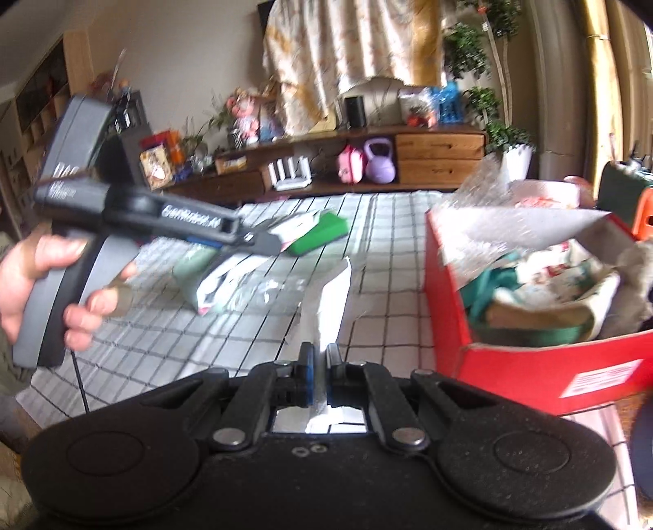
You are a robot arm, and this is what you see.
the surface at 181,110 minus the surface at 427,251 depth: 63.3 inches
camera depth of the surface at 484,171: 10.3 inches
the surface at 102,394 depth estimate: 11.6 inches
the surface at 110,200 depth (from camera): 5.9 inches
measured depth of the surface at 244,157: 71.7 inches
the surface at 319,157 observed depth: 74.4 inches
